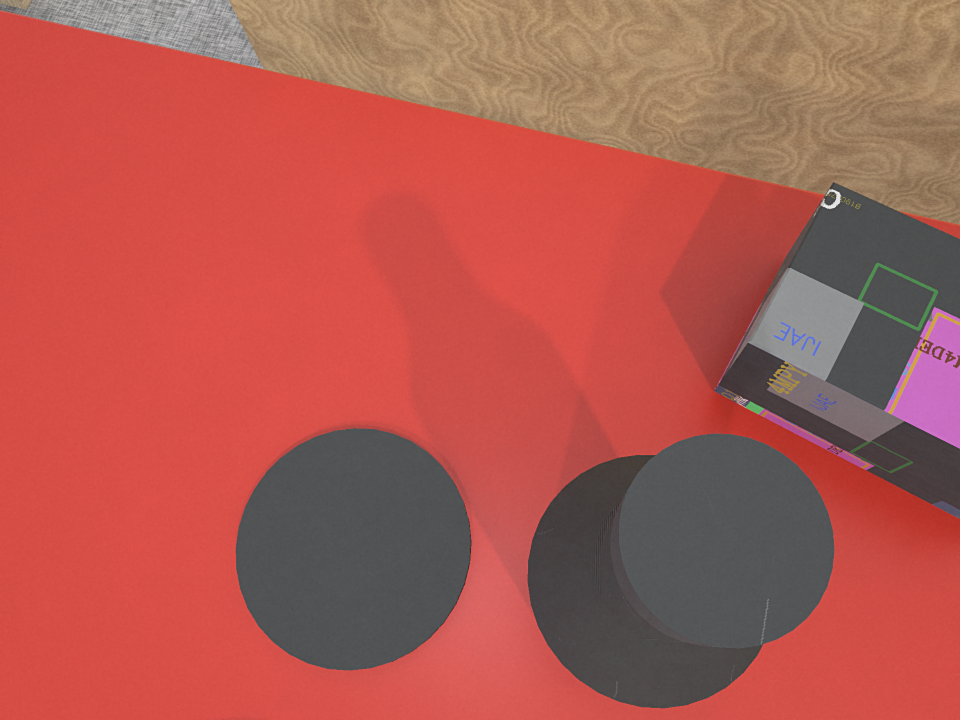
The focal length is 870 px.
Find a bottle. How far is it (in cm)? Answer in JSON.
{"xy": [681, 566], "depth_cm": 12.3}
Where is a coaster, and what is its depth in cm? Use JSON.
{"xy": [353, 549], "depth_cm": 35.2}
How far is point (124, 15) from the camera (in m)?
1.46
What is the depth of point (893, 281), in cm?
30.3
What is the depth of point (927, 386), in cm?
29.2
